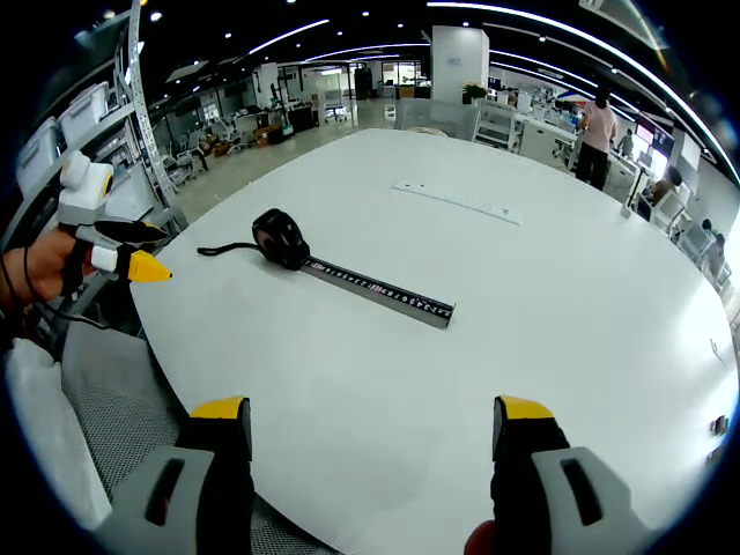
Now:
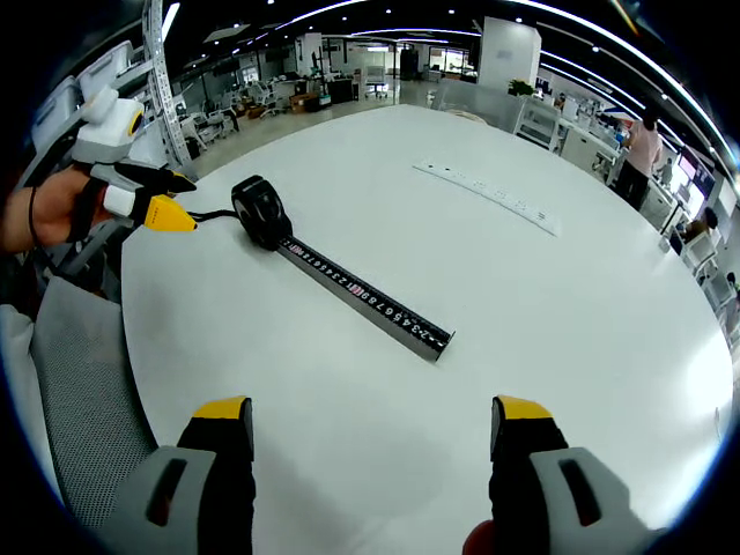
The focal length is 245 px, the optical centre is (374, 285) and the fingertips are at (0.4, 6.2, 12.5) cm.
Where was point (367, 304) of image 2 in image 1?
[387, 297]
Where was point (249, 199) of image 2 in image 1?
[274, 229]
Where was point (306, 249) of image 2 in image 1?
[326, 264]
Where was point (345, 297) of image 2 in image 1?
[369, 296]
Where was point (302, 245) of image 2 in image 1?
[321, 262]
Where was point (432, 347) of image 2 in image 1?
[442, 317]
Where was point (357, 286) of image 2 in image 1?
[376, 285]
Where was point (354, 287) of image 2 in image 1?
[373, 286]
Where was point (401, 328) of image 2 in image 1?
[417, 309]
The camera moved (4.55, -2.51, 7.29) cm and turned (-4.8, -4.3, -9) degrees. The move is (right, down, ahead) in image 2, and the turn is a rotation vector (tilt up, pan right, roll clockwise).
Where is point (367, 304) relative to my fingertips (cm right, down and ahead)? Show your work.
Same point in image 1: (387, 297)
Lens distortion: small
With the camera's turn undone = (387, 297) rotated by (4.8, 4.3, 9) degrees = (405, 280)
Shift in x = 405 - 367 = 38 px
Pixels from centre = 405 - 374 = 31 px
Depth = (focal length * move right - pixels from centre * move ahead) / shift = (245 * 4.55 - 31 * 7.29) / 38 = (1114.75 - 225.99) / 38 = 888.76 / 38 = 23.4 cm
Right of the camera = (x - centre x) * depth / focal length = (367 - 374) * 23.4 / 245 = -0.7 cm
Down from the camera = (y - centre y) * depth / focal length = (304 - 285) * 23.4 / 245 = 1.8 cm
From the fingertips = (right, down, depth) - fingertips = (-0.7, 1.8, 23.4) - (0.4, 6.2, 12.5) = (-1.1, -4.4, 10.9) cm
Between the fingers? no
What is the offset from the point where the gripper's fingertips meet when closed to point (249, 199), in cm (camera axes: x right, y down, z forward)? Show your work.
Same point in image 1: (274, 229)
Lens distortion: too large to triangulate
Depth: about 24.8 cm
Right of the camera: about -14.7 cm
Down from the camera: about -10.1 cm
From the fingertips = (right, down, depth) - fingertips = (-14.7, -10.1, 24.8) - (0.4, 6.2, 12.5) = (-15.1, -16.3, 12.3) cm
Between the fingers? no
